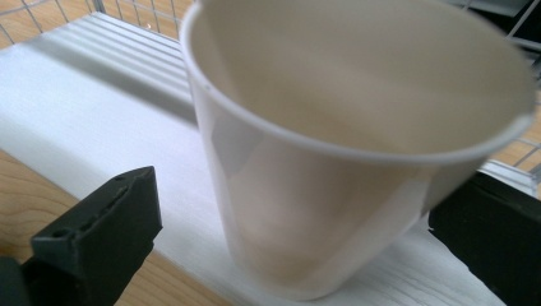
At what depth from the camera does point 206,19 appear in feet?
0.221

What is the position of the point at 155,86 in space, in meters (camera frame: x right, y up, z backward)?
(-0.086, 0.050, -0.206)

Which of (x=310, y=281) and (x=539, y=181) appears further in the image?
(x=539, y=181)

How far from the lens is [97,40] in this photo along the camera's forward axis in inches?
9.53

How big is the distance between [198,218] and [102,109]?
0.111 m

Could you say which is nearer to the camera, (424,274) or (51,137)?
(424,274)

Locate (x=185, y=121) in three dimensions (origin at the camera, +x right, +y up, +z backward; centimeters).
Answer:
(-5.6, 2.1, -18.4)

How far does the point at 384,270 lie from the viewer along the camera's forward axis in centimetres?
13.1

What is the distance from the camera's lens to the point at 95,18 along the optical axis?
26.5 cm

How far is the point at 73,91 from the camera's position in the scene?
19.9cm

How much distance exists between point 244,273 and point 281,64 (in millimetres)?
91

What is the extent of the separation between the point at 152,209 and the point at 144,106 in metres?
0.135

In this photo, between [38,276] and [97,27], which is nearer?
[38,276]

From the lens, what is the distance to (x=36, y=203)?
0.507 ft

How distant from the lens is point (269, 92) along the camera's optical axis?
107 mm

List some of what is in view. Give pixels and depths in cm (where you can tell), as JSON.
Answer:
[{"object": "open paper cup", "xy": [345, 147]}, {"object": "white shelf board", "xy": [96, 120], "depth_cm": 18.1}]

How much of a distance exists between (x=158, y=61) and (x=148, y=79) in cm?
2.5

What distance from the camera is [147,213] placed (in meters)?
0.075
